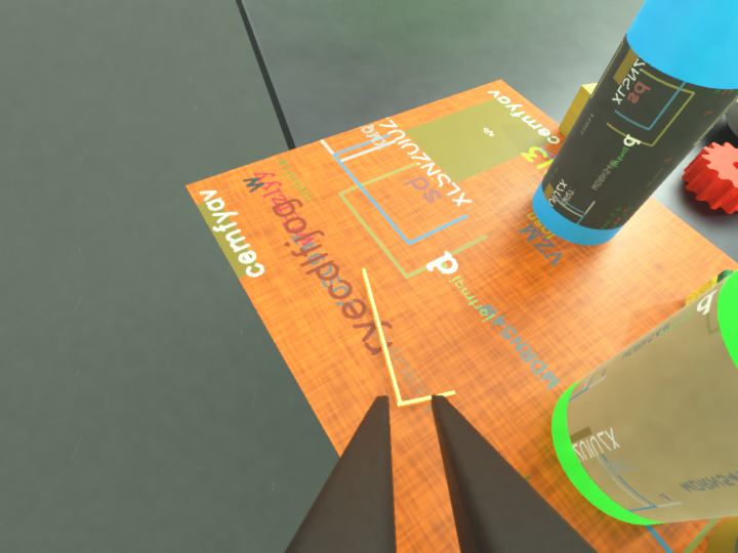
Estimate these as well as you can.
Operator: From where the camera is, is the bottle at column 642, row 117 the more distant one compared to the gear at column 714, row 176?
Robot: No
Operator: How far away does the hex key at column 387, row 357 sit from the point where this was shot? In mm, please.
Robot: ~207 millimetres
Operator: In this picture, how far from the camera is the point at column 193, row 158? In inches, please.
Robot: ~47.3 inches
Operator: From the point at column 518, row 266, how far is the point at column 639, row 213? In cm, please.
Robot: ~10.6 centimetres
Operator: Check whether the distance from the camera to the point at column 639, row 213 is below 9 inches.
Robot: No
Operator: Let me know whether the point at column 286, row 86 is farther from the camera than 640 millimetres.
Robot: No
